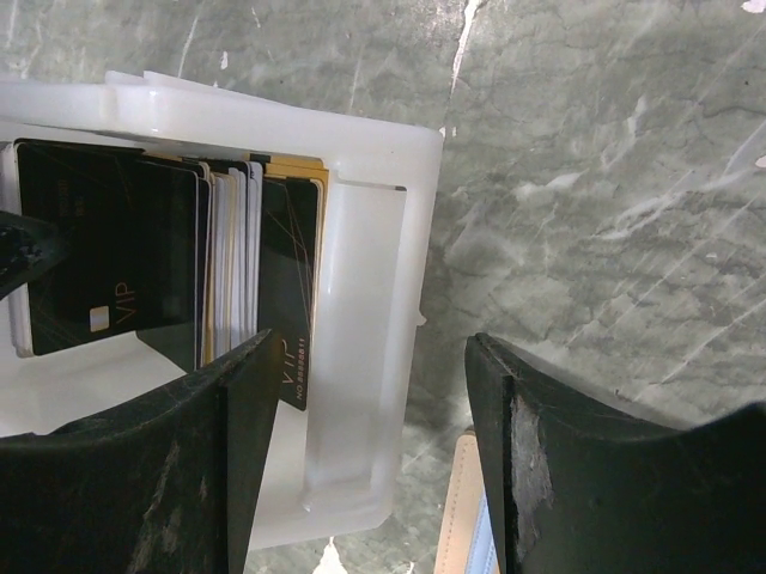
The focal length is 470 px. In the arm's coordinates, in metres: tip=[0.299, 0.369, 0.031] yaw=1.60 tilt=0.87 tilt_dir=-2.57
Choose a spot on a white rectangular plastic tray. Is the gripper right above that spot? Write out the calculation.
White rectangular plastic tray: at (333, 453)
Spot straight below the gripper: (382, 336)
Offset right in the picture ≈ -0.002 m
Offset up in the picture ≈ -0.029 m
Picture right, in the arm's axes = (cos(yaw), sin(yaw)) = (cos(1.60), sin(1.60)) = (-0.029, 1.000)
Picture up, in the arm's axes = (-sin(yaw), cos(yaw)) = (-1.000, -0.029)
Move = offset right · picture right + offset up · picture up = -0.002 · (-0.029, 1.000) + (-0.029) · (-1.000, -0.029) = (0.029, -0.001) m
New position = tip + move = (0.299, 0.369) + (0.029, -0.001) = (0.328, 0.368) m
Distance to move = √(0.029² + (-0.001)²) = 0.029 m
Lined up (within 0.02 m)? 0.029 ≥ 0.02, so no
